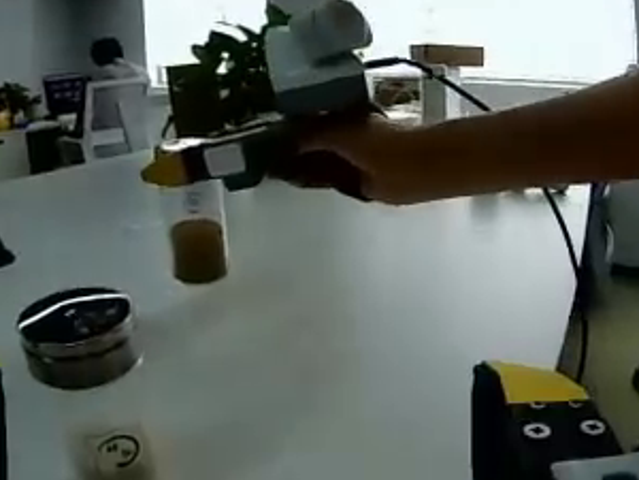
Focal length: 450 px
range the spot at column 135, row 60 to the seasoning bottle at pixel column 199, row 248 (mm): 4356
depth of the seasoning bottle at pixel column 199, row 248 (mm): 367
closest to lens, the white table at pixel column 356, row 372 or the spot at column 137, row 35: white table at pixel column 356, row 372
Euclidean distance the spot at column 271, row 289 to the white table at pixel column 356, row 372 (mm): 156
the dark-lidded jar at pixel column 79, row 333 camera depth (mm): 156
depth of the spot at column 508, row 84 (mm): 2073
